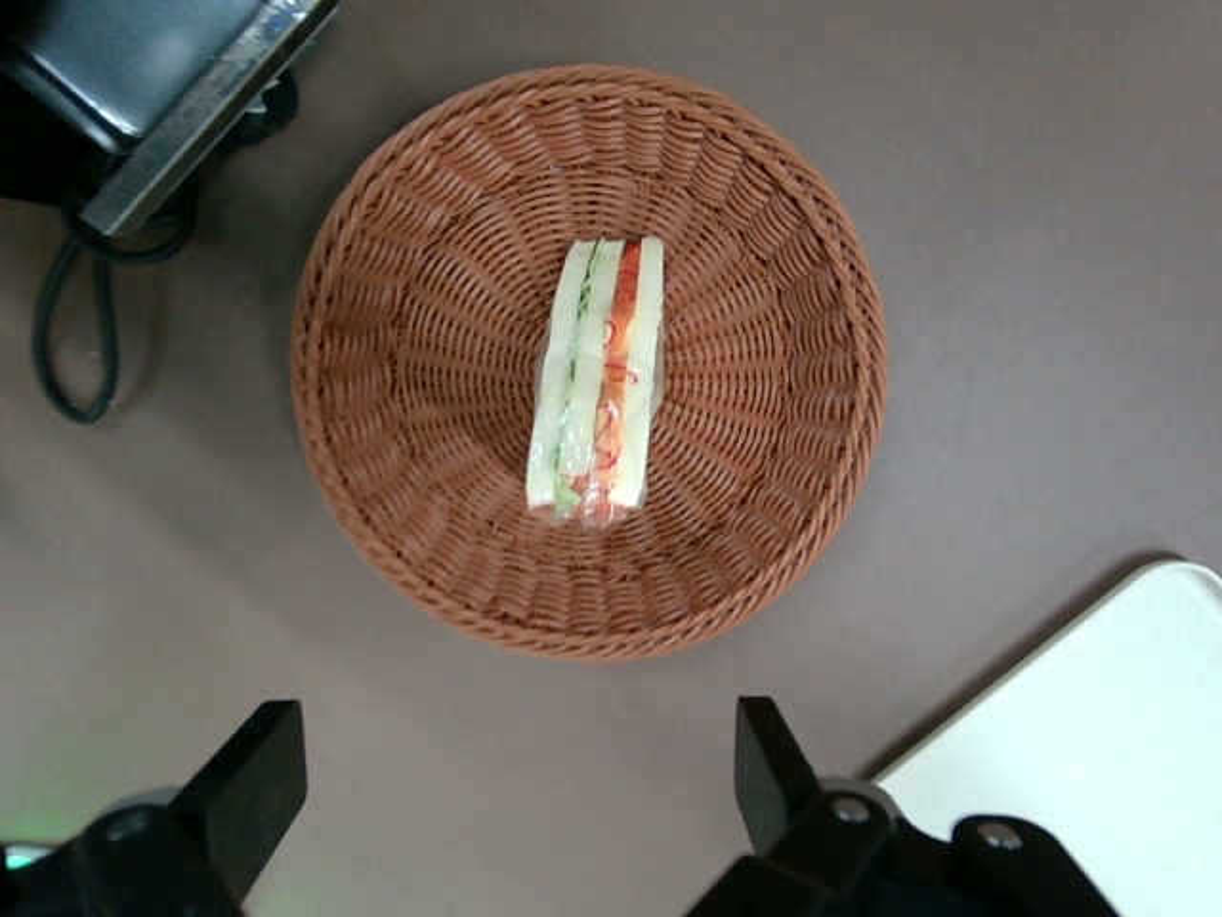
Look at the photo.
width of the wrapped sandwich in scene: 5 cm
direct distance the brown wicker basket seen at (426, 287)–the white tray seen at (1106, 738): 49 cm
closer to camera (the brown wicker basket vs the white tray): the brown wicker basket
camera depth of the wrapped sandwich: 32 cm
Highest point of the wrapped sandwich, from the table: 13 cm
